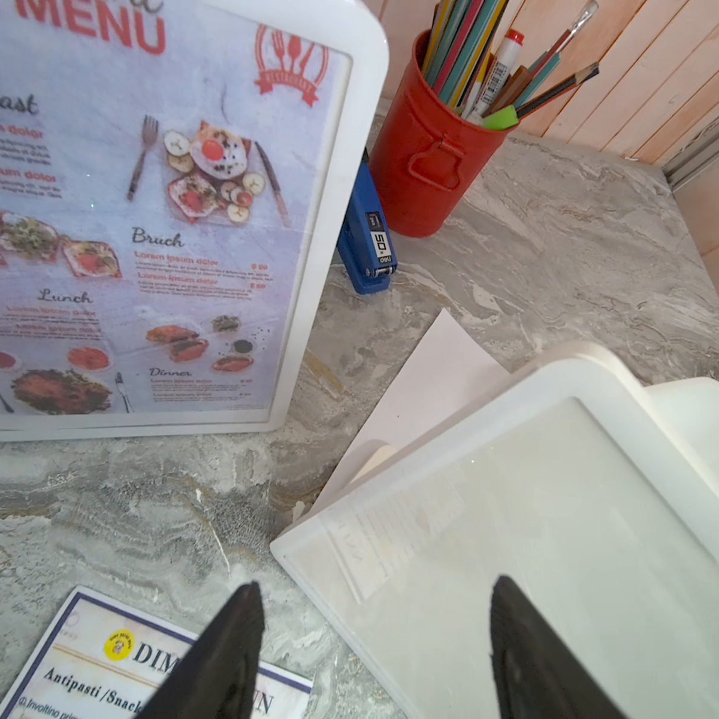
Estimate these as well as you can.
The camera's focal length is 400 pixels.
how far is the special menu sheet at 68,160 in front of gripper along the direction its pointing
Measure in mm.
approximately 71 millimetres
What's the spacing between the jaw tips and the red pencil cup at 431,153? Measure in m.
approximately 0.287 metres
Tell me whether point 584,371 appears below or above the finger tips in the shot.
above
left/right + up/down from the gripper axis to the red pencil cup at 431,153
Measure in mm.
41 millimetres right, 86 millimetres up
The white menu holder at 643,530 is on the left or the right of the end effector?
right
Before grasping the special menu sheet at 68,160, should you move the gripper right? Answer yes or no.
no
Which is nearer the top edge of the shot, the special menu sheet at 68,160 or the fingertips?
the special menu sheet at 68,160
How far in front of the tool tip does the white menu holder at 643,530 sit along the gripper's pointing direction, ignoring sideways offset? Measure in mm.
approximately 9 millimetres
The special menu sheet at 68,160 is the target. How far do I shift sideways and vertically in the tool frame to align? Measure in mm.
91 millimetres left, 85 millimetres up
